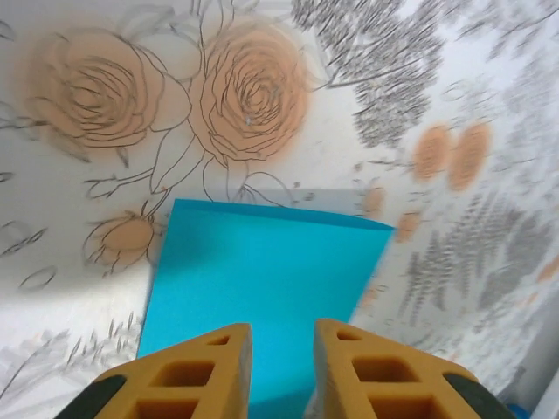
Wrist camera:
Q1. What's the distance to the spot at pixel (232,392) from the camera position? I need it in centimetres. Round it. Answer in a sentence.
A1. The range from the camera to the spot at pixel (232,392) is 7 centimeters.

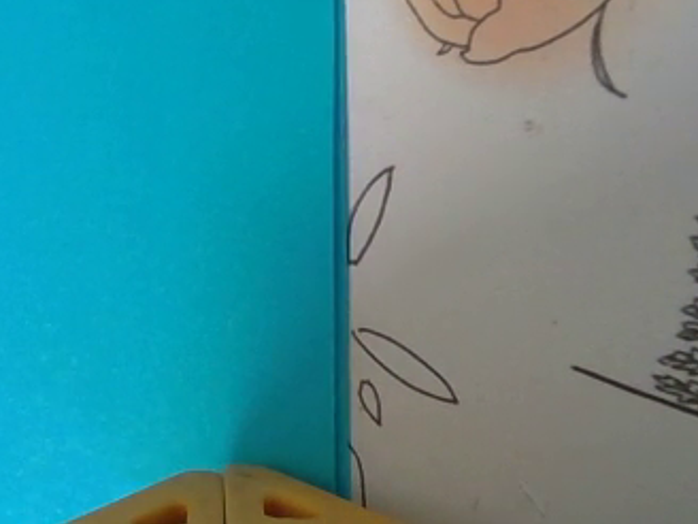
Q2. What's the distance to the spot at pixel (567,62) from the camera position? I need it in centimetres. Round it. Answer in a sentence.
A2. The range from the camera to the spot at pixel (567,62) is 7 centimeters.

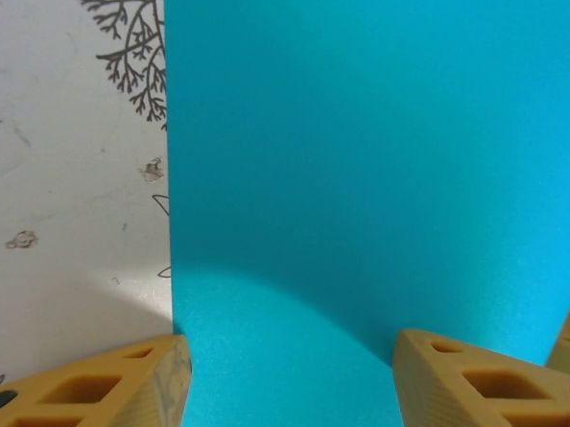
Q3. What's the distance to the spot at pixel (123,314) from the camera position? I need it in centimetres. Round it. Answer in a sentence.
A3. The range from the camera to the spot at pixel (123,314) is 8 centimeters.

